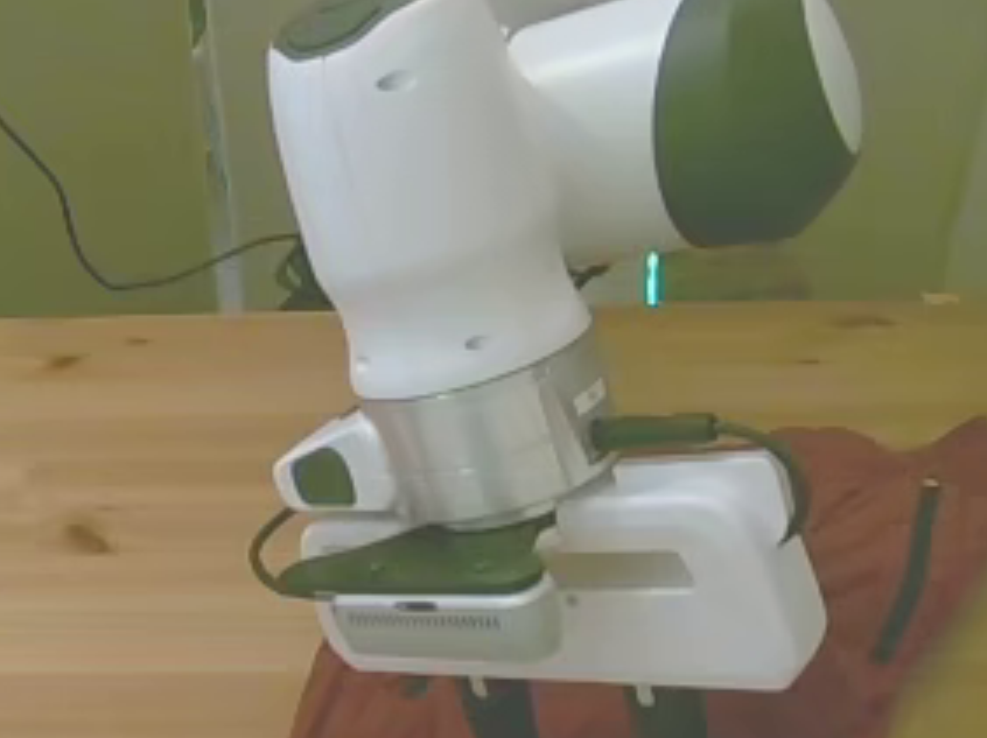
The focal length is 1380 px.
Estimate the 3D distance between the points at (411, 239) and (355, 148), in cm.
3.3
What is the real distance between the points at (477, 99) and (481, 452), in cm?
11.4
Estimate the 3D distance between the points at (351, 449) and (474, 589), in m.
0.072
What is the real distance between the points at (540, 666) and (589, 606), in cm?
3.9
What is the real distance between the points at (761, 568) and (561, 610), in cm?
7.9
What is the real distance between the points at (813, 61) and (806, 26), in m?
0.012
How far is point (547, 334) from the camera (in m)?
0.455
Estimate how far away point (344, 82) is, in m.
0.429
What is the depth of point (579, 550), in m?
0.481
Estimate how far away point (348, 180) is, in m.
0.436
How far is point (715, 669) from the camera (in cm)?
46.4
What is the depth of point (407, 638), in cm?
54.5
